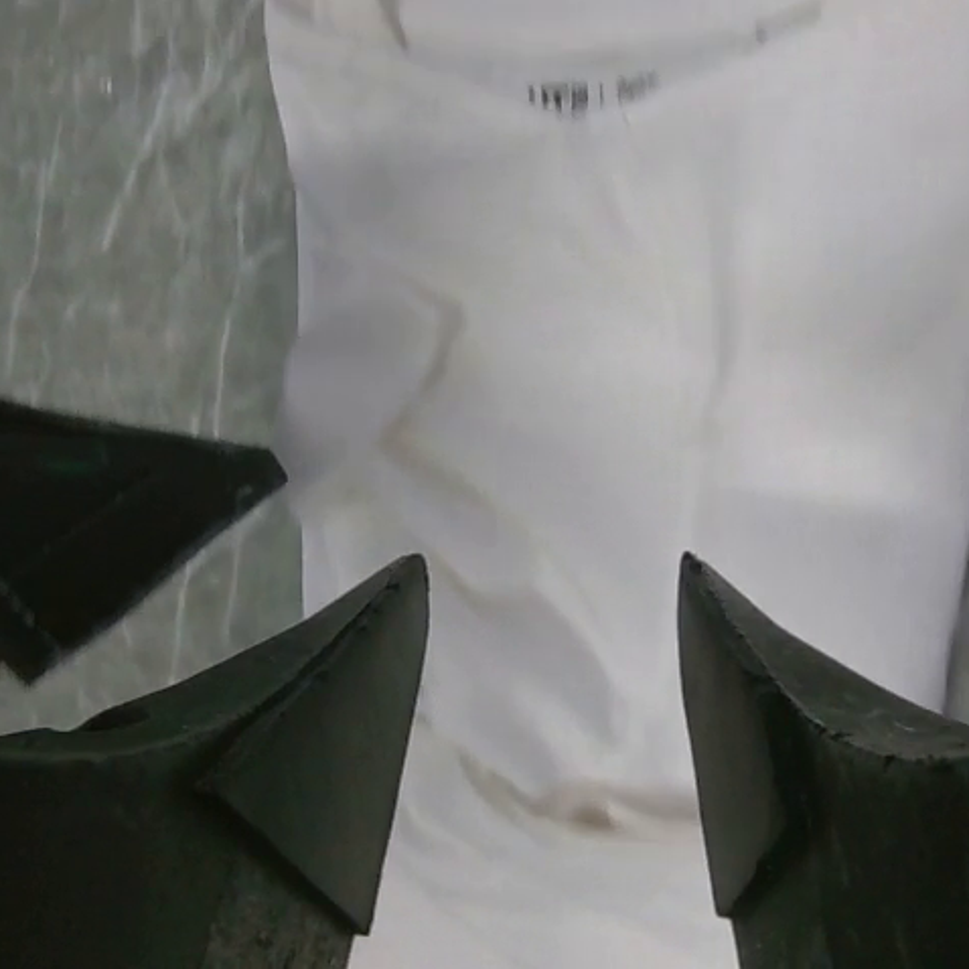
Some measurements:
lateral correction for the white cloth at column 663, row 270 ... Right.
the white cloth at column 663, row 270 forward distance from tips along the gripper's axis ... 12.6 centimetres.
